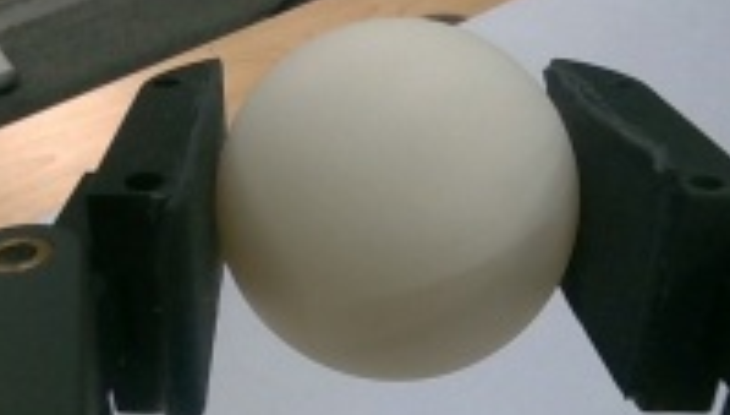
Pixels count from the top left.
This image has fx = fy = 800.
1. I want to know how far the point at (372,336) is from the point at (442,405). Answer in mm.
231 mm.
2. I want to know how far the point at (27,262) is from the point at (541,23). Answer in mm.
480 mm.
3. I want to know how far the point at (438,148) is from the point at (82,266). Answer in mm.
42 mm.
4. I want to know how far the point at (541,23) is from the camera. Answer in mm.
515 mm.
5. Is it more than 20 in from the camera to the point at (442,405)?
No.
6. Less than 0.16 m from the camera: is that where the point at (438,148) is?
Yes.
